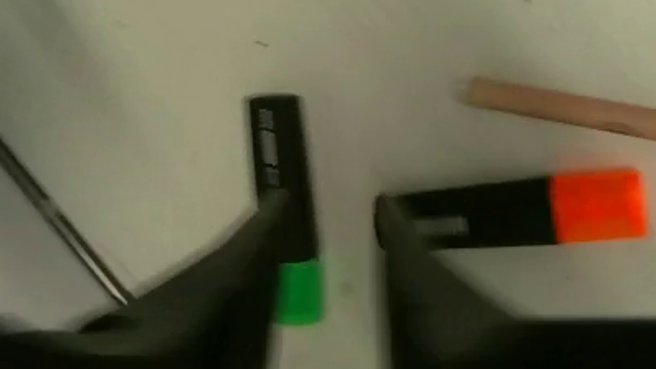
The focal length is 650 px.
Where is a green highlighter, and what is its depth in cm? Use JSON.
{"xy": [276, 115], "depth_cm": 27.0}
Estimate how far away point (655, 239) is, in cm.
25.1
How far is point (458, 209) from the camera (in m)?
0.257
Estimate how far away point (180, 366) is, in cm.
6.3
